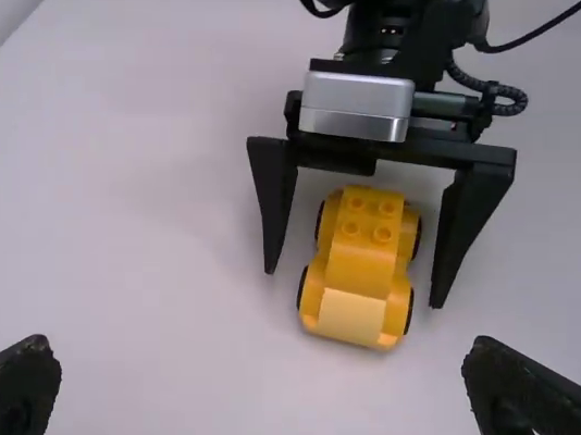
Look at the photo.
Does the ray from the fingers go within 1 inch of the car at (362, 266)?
no

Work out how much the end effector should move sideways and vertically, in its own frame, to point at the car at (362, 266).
It's 5.3 centimeters right and 4.8 centimeters down in the gripper's frame.

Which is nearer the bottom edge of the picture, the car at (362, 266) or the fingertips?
The fingertips are nearer the bottom of the picture than the car at (362, 266).

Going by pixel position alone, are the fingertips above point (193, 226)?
No.

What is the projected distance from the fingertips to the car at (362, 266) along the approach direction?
10.7 centimeters more.

